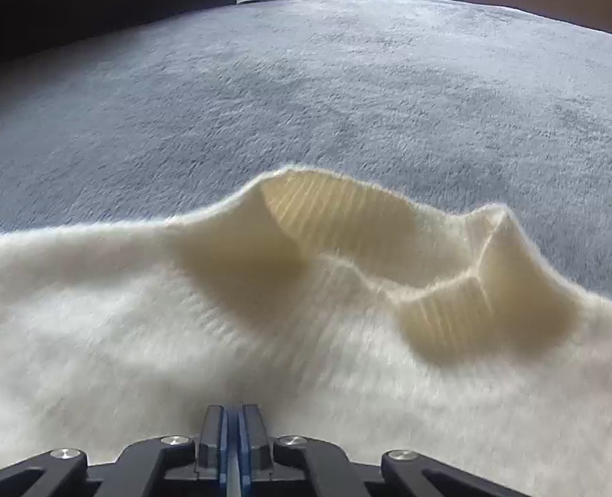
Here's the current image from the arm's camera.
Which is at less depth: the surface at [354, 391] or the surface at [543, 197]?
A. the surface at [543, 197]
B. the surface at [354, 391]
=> B
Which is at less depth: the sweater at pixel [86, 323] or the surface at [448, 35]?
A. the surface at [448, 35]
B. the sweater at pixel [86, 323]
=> B
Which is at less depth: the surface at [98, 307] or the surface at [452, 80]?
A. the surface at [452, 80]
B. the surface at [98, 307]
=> B
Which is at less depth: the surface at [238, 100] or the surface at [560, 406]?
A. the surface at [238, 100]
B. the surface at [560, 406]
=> B
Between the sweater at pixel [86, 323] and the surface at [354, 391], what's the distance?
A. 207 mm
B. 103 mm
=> B
